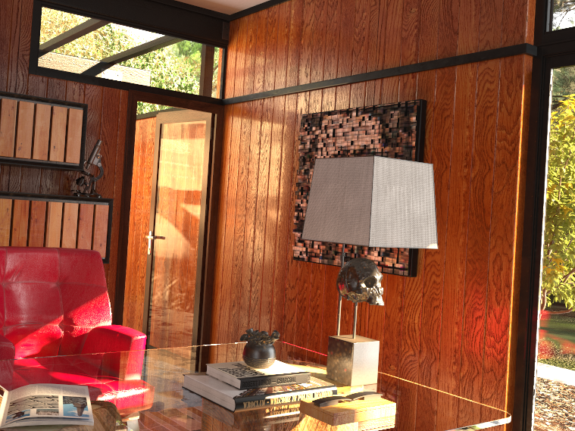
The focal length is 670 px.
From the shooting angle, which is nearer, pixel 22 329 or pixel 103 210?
pixel 22 329

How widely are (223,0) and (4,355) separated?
292cm

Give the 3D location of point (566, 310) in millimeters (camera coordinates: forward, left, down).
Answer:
(2834, -1142, 388)

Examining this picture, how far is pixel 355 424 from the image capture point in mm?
1783

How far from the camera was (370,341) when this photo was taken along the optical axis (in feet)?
7.32

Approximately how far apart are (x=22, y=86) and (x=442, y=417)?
3.12 m

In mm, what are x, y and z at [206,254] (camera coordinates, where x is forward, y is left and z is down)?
(4762, 577, 280)

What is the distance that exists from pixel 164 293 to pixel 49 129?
70.2 inches

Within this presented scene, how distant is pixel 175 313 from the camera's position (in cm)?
499

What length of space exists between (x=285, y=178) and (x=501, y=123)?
5.03 ft

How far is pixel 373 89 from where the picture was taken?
364 centimetres

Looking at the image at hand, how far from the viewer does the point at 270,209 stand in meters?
4.30

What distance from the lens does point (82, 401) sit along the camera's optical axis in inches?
68.5

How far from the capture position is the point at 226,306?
4.65 meters

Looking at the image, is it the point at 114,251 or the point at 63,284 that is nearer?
the point at 63,284

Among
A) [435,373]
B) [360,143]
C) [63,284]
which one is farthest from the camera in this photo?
[360,143]

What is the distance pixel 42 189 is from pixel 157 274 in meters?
1.39

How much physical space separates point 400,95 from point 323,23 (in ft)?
2.69

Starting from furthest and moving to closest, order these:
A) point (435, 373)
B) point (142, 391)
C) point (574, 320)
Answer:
point (435, 373) > point (574, 320) > point (142, 391)

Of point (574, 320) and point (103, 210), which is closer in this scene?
point (574, 320)

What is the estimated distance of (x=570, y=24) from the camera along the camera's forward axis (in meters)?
2.87

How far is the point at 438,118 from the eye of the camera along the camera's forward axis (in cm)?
329

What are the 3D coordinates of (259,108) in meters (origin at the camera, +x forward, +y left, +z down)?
(4.45, 0.19, -0.71)
